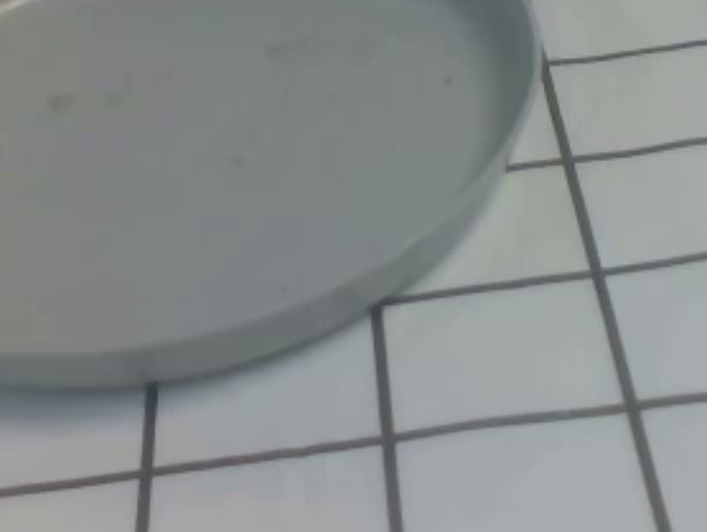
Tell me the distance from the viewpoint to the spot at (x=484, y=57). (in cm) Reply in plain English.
39.5 centimetres from the camera.
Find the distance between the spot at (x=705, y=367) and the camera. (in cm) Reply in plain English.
Its depth is about 31.0 centimetres.
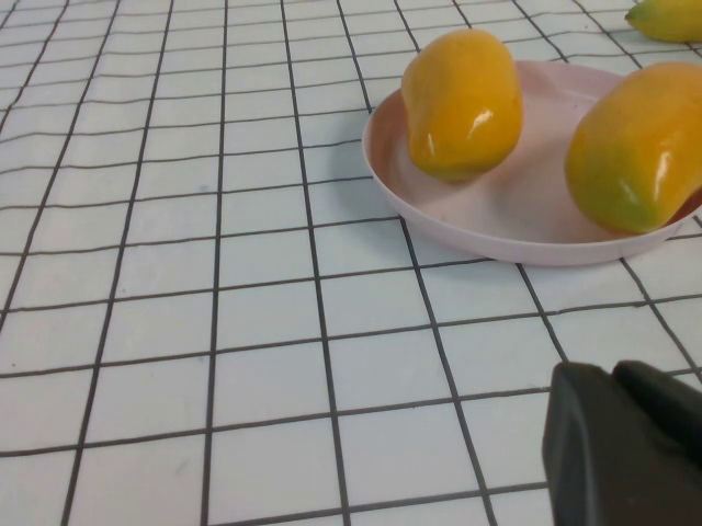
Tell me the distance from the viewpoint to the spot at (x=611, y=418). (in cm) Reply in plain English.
9.0 centimetres from the camera.
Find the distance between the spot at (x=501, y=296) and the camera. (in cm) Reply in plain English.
Its depth is about 30.2 centimetres.
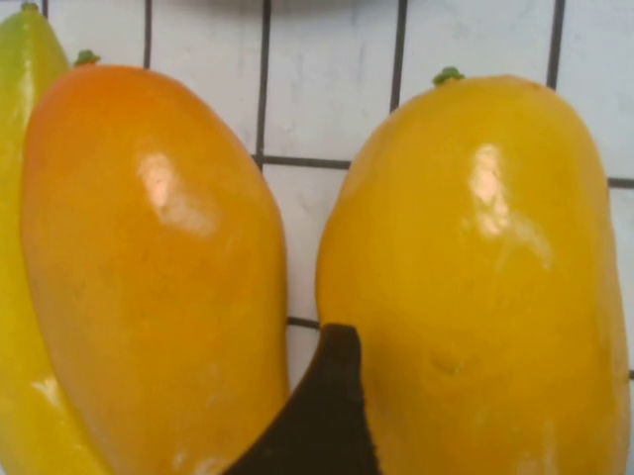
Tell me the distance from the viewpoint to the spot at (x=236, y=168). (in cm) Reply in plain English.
14.1 centimetres from the camera.
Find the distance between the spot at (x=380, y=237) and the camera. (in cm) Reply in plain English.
Its depth is about 11.4 centimetres.
